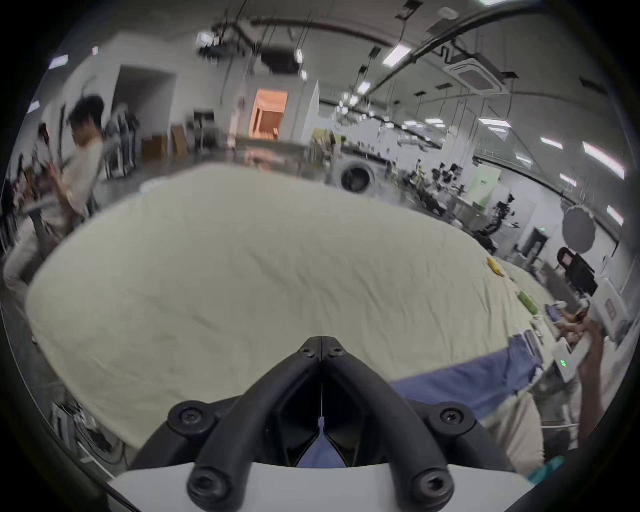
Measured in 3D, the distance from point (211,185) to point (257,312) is 0.61 m.
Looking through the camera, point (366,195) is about 2.21 m away.
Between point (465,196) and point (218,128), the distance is 8.20 m.
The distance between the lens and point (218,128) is 4.70 m.
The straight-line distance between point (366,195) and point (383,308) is 2.09 m.
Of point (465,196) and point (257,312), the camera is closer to point (257,312).
